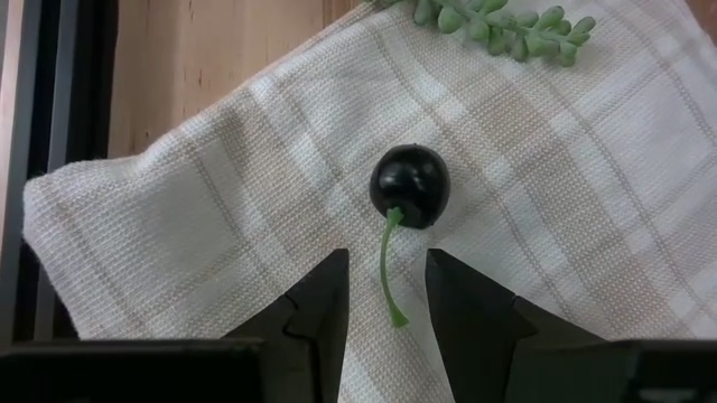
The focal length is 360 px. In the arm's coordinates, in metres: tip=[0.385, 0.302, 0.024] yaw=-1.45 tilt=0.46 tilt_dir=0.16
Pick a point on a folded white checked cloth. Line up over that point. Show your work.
Folded white checked cloth: pixel (224, 213)
Going straight down, the gripper lands at: (392, 266)
Offset right in the image ≈ -0.054 m
Offset up in the image ≈ 0.018 m
Image right, in the arm's axes = (cos(yaw), sin(yaw)) = (cos(-1.45), sin(-1.45)) = (0.121, -0.993)
Image up, in the arm's axes = (-sin(yaw), cos(yaw)) = (0.993, 0.121)
Move = offset right × image right + offset up × image up = -0.054 × (0.121, -0.993) + 0.018 × (0.993, 0.121) = (0.011, 0.056) m
Target = tip + move = (0.385, 0.302) + (0.011, 0.056) = (0.396, 0.358) m
Length of the move = √(0.011² + 0.056²) = 0.057 m
Lined up before moving (within 0.02 m)? 0.057 ≥ 0.02, so no
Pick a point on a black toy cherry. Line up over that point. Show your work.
Black toy cherry: pixel (409, 184)
Going straight down, the gripper lands at: (392, 266)
Offset right in the image ≈ 0.004 m
Offset up in the image ≈ 0.025 m
Image right, in the arm's axes = (cos(yaw), sin(yaw)) = (cos(-1.45), sin(-1.45)) = (0.121, -0.993)
Image up, in the arm's axes = (-sin(yaw), cos(yaw)) = (0.993, 0.121)
Move = offset right × image right + offset up × image up = 0.004 × (0.121, -0.993) + 0.025 × (0.993, 0.121) = (0.025, -0.001) m
Target = tip + move = (0.385, 0.302) + (0.025, -0.001) = (0.410, 0.301) m
Length of the move = √(0.025² + (-0.001)²) = 0.025 m
Lined up before moving (within 0.02 m)? 0.025 ≥ 0.02, so no
